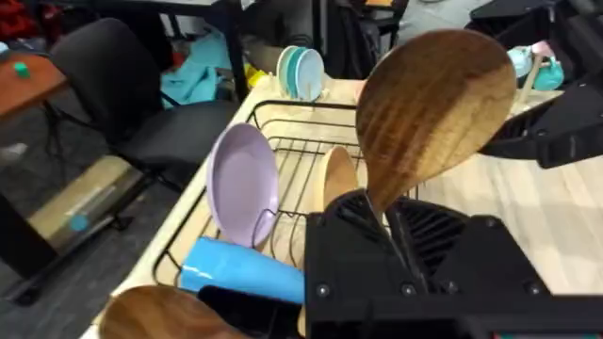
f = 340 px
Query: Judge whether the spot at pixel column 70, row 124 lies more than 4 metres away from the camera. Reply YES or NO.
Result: NO
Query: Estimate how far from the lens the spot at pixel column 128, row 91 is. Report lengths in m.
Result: 1.43 metres
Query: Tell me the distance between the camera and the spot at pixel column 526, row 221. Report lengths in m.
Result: 0.53 metres
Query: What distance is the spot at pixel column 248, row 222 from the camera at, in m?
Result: 0.50 metres
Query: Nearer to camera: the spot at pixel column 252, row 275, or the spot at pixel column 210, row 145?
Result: the spot at pixel column 252, row 275
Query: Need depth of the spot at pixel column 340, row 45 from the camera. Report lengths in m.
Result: 1.34 metres
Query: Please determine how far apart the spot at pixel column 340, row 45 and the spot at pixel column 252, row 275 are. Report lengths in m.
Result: 1.14 metres
